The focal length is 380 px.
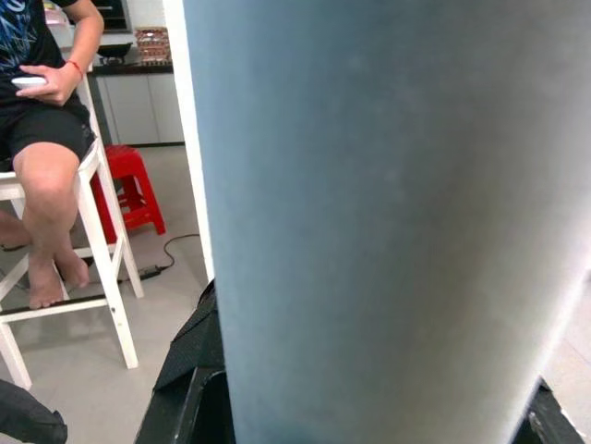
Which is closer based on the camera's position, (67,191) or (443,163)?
(443,163)

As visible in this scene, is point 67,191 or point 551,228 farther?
point 67,191

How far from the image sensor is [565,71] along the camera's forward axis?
39 mm

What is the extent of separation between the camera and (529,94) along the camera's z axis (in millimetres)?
40

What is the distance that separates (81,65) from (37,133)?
0.804 ft

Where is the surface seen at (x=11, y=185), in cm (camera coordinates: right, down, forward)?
(-66.5, -7.1, 86.7)

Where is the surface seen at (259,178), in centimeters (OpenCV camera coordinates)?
(-0.4, -0.5, 4.8)

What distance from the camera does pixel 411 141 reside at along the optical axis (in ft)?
0.135

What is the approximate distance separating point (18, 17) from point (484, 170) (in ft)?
3.853

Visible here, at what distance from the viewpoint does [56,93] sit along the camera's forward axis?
945 millimetres

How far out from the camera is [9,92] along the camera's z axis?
907mm

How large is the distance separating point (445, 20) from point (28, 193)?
1.026 m

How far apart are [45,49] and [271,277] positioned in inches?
46.51

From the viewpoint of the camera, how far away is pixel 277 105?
4.4 centimetres

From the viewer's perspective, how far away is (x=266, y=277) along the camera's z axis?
2.08 inches

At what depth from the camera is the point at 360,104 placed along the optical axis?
0.041 meters

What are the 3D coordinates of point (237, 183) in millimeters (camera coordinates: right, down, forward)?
(-8, -4, 50)

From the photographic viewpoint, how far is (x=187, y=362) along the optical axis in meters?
0.066

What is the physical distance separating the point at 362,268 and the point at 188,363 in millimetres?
38
